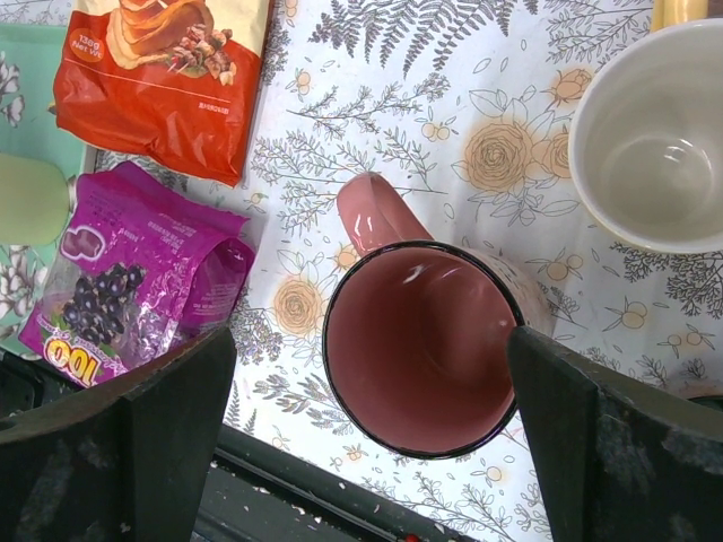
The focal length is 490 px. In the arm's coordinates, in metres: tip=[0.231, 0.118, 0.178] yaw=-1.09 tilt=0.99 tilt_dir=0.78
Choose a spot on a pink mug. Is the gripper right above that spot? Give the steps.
Pink mug: at (433, 299)
Going straight down, the gripper lands at: (483, 317)
Error right in the picture ≈ -0.029 m
Error up in the picture ≈ 0.012 m
Picture right, in the arm's axes = (cos(yaw), sin(yaw)) = (cos(-1.09), sin(-1.09)) = (0.462, -0.887)
Picture up, in the arm's axes = (-sin(yaw), cos(yaw)) = (0.887, 0.462)
Move = error right × picture right + error up × picture up = -0.029 × (0.462, -0.887) + 0.012 × (0.887, 0.462) = (-0.003, 0.031) m
Goal = tip + move = (0.231, 0.118) + (-0.003, 0.031) = (0.228, 0.149) m
Length of the move = √((-0.003)² + 0.031²) = 0.031 m
Lined up (within 0.02 m)? 0.031 ≥ 0.02, so no
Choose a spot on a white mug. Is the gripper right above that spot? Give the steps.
White mug: at (705, 124)
Going straight down, the gripper lands at: (483, 317)
Error right in the picture ≈ 0.114 m
Error up in the picture ≈ 0.096 m
Picture right, in the arm's axes = (cos(yaw), sin(yaw)) = (cos(-1.09), sin(-1.09)) = (0.462, -0.887)
Picture up, in the arm's axes = (-sin(yaw), cos(yaw)) = (0.887, 0.462)
Move = error right × picture right + error up × picture up = 0.114 × (0.462, -0.887) + 0.096 × (0.887, 0.462) = (0.138, -0.057) m
Goal = tip + move = (0.231, 0.118) + (0.138, -0.057) = (0.369, 0.061) m
Length of the move = √(0.138² + (-0.057)²) = 0.149 m
Lined up (within 0.02 m)? 0.149 ≥ 0.02, so no
